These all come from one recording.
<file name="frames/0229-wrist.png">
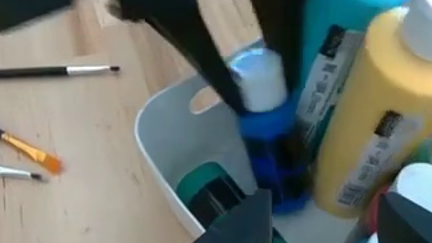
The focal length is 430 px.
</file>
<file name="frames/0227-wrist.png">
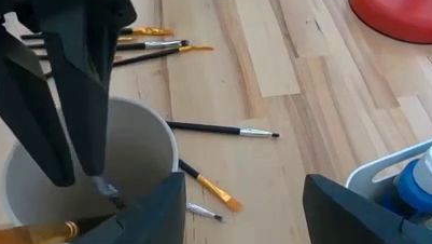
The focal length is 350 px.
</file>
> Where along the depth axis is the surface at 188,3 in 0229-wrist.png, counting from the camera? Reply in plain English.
The camera is 0.189 m from the surface at 188,3 in 0229-wrist.png.
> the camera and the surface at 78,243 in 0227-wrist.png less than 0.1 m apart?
yes
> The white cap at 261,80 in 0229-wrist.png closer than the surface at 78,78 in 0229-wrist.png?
yes
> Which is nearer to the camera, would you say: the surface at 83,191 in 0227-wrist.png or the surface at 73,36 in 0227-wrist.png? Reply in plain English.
The surface at 73,36 in 0227-wrist.png is closer to the camera.
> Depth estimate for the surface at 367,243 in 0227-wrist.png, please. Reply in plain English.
Looks like 0.069 m.
